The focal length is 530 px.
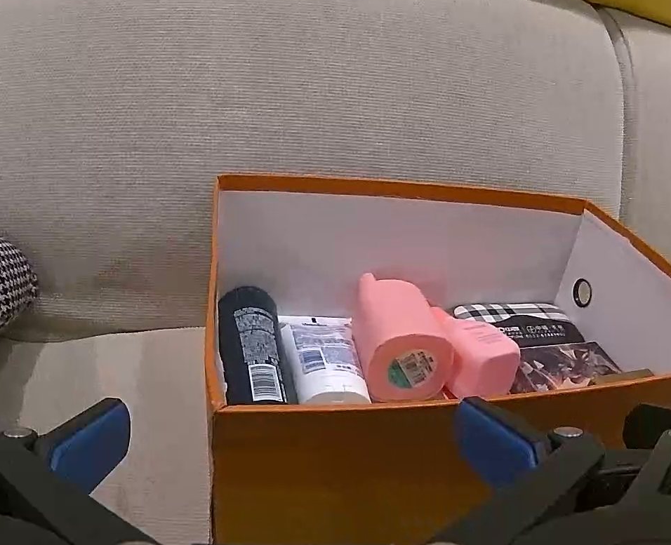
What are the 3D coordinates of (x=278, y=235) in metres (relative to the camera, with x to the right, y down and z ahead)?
(-0.037, -0.025, 0.346)

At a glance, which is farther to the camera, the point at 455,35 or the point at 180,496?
the point at 455,35

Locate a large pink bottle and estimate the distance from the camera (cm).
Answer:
(401, 337), 29.5 cm

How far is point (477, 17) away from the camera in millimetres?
360

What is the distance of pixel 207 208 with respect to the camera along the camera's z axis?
34.8 cm

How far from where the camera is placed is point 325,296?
1.232ft

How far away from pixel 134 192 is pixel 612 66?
41.0 centimetres

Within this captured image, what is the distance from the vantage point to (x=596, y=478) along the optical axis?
0.262 feet

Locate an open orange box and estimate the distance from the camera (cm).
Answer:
(347, 462), 15.8 cm

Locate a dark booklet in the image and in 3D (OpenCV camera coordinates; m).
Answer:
[535,333], at (0.150, 0.045, 0.373)

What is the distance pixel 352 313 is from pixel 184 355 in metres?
0.118

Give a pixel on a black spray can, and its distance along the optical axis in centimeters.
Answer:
(251, 342), 30.3 centimeters

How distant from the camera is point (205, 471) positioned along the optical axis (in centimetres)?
26.5

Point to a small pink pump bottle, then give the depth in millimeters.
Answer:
[483, 346], 309 millimeters

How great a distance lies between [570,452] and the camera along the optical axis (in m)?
0.085

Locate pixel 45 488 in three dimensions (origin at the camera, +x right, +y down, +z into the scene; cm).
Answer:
(-4.5, 3.5, 6.9)

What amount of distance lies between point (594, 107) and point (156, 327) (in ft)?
1.303

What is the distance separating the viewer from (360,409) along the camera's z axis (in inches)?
5.91

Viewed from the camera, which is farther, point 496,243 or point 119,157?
point 496,243

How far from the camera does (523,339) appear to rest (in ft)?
1.194

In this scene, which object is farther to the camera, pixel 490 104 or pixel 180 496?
pixel 490 104

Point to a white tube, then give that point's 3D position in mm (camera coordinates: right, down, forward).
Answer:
(326,361), at (-5, 52, 305)

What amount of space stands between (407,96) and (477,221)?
10.3cm
